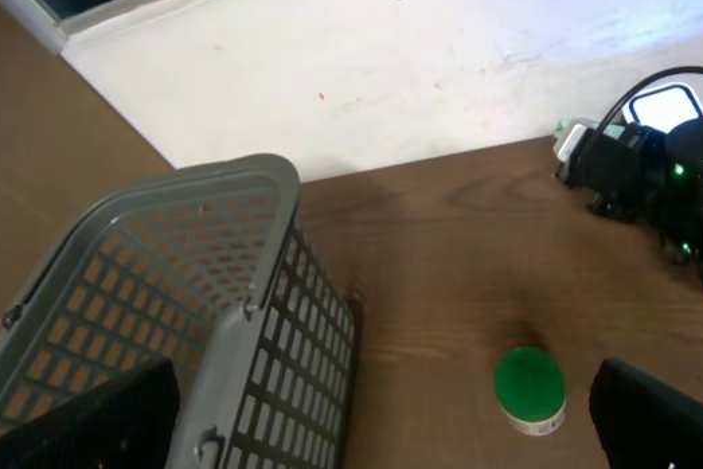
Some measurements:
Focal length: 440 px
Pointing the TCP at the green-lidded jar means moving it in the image down.
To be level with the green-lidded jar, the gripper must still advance 23.2cm.
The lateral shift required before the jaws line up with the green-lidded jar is 14.0cm to the right.
